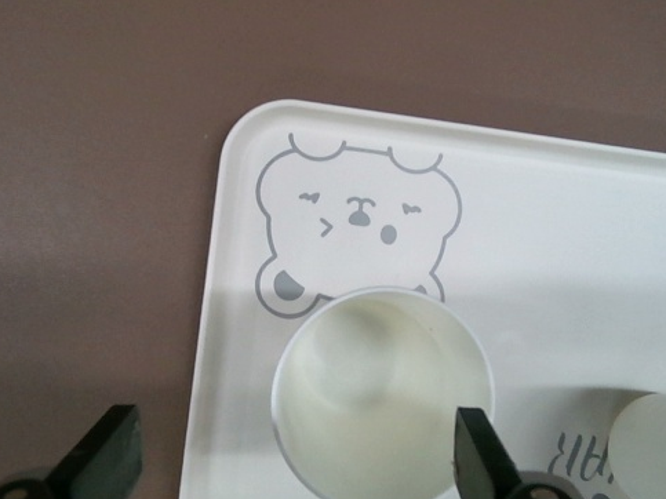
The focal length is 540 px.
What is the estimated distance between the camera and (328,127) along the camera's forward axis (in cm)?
26.6

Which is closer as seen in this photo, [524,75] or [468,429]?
[468,429]

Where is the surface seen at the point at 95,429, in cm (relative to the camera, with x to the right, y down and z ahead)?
(-6.0, 4.5, 13.5)

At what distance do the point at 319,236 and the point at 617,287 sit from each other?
0.16 metres

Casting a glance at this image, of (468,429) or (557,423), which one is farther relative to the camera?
(557,423)

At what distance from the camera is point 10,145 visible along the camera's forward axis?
252 millimetres

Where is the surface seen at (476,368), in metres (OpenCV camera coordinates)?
(0.052, 0.043, 0.196)

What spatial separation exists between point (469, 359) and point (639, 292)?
0.14 metres

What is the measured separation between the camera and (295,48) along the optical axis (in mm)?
269

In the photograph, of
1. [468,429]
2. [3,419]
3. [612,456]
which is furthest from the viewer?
[612,456]

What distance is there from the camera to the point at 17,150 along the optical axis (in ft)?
0.83

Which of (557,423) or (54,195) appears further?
(557,423)

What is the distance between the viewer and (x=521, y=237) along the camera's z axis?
0.907ft

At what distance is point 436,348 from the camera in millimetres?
263

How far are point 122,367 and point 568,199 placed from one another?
24.0 centimetres

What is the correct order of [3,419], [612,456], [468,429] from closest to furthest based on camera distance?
[468,429] < [3,419] < [612,456]

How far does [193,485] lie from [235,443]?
26 millimetres

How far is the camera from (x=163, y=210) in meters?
0.26

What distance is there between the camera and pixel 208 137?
262 mm

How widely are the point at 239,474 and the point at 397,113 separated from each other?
0.19m

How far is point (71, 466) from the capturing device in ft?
0.39

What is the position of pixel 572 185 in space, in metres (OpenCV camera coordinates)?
(0.127, -0.034, 0.281)

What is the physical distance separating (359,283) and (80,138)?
15.2cm
